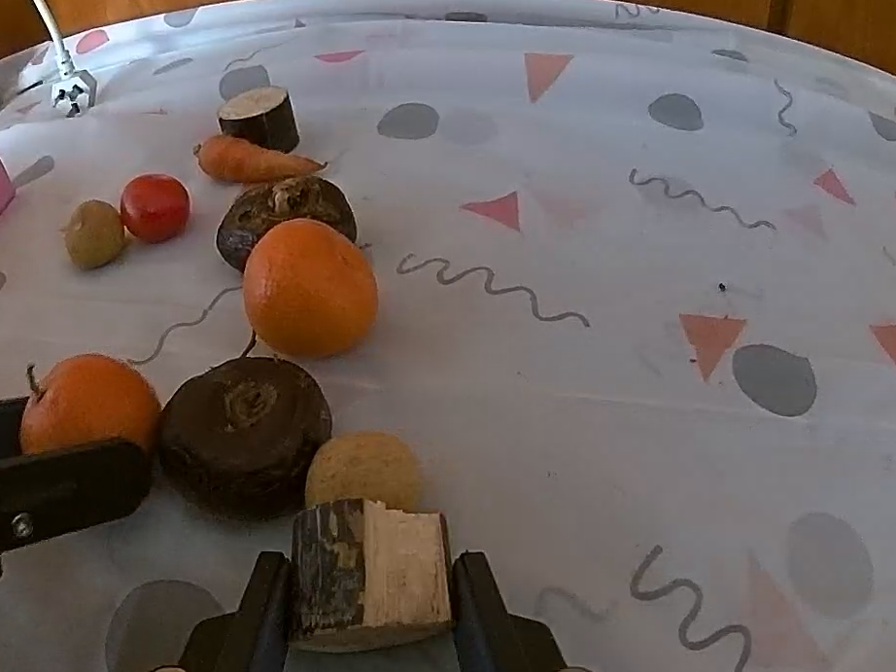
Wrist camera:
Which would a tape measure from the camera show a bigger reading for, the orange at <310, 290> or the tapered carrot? The tapered carrot
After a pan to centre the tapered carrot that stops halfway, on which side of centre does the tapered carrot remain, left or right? Left
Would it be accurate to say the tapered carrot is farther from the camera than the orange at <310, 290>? Yes
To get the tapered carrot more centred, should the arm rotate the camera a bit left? Yes
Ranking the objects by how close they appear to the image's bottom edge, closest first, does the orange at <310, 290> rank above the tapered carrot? Yes
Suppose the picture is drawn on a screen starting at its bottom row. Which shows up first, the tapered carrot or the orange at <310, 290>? The orange
